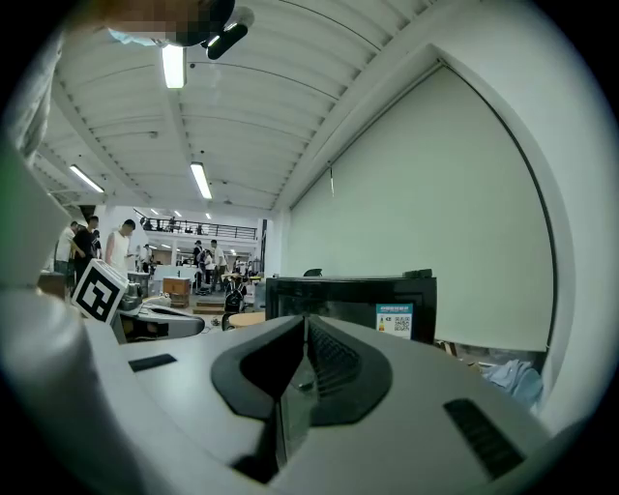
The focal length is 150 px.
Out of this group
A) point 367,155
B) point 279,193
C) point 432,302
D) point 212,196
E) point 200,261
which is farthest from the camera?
point 200,261

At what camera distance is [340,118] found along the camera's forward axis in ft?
4.27

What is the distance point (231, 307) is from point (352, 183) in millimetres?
2673

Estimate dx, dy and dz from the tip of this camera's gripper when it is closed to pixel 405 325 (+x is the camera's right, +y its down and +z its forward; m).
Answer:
(0.184, 0.093, 0.111)

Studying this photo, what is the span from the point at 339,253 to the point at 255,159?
2105 millimetres

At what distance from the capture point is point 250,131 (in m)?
1.66

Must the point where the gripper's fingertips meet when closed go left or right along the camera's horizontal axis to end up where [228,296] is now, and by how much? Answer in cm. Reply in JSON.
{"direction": "left", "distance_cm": 138.8}

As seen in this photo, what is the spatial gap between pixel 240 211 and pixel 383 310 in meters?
4.25

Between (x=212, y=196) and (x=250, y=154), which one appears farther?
(x=212, y=196)

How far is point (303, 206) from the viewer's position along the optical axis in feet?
8.93

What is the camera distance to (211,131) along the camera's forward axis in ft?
4.95

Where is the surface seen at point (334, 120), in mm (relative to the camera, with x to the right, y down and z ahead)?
(303, -1478, 1389)

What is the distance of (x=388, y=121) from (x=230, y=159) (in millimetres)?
2403

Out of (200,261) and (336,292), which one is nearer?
(336,292)

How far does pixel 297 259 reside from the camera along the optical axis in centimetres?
274.2

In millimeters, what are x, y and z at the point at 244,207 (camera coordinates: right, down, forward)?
(-1811, -1083, 3844)

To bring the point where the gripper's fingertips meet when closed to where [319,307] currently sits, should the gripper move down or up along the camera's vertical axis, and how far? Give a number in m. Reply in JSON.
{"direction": "down", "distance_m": 0.082}

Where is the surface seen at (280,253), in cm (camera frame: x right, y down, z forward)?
(-61.8, 18.2, 322.9)

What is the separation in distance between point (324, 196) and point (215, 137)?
188.2cm

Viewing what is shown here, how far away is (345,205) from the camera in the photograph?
62.18 inches

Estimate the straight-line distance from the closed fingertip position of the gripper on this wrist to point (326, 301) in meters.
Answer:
0.20

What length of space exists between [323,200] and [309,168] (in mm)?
570

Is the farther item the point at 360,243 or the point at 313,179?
the point at 313,179

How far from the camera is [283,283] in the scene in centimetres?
34.7

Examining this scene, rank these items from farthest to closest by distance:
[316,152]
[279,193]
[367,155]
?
1. [279,193]
2. [316,152]
3. [367,155]

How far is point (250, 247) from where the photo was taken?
15.302ft

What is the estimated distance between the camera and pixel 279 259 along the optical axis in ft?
10.81
